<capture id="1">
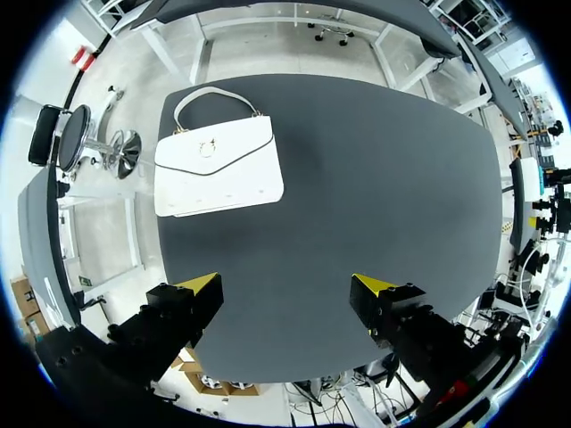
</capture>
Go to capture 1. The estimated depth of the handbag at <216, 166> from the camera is 23.9 centimetres.
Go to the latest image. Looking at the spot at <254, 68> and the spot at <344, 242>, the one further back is the spot at <254, 68>.
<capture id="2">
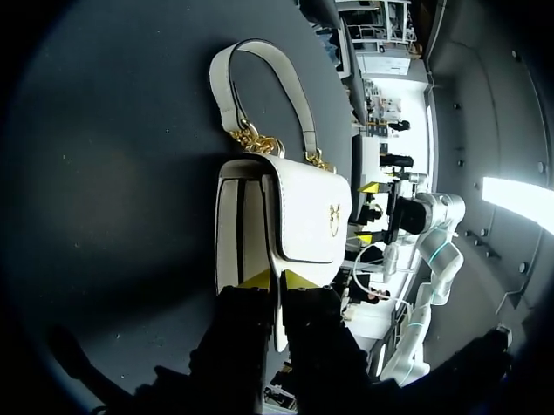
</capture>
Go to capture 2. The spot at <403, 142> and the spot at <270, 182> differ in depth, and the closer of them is the spot at <270, 182>.
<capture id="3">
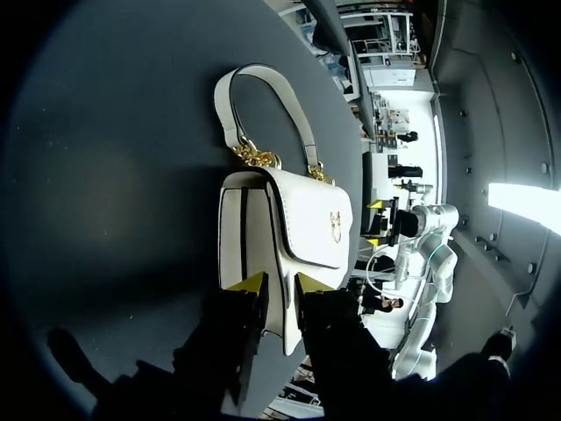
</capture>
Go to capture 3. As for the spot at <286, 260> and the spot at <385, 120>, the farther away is the spot at <385, 120>.
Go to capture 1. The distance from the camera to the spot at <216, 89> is 28.4 centimetres.
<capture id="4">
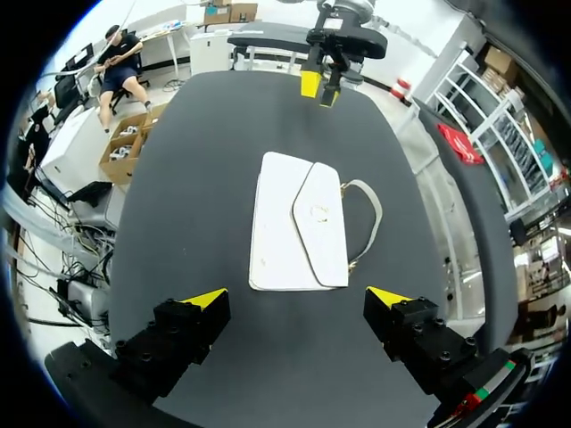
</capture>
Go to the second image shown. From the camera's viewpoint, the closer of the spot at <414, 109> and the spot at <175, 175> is the spot at <175, 175>.
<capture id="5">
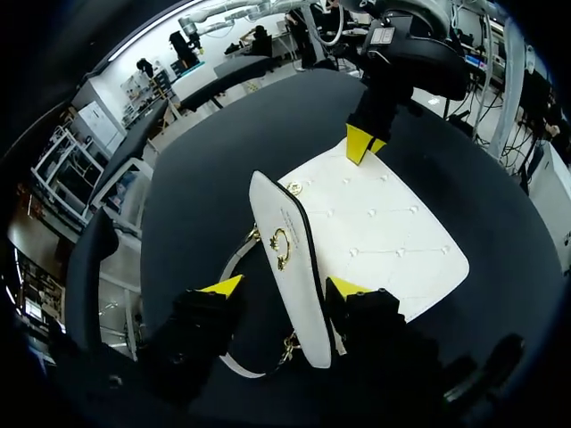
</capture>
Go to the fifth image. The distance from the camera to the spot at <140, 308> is 112.8 centimetres.
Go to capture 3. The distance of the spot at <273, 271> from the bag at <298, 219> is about 3.7 centimetres.
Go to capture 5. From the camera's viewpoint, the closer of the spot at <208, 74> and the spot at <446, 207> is the spot at <446, 207>.
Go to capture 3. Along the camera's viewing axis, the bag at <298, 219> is 11.9 centimetres out.
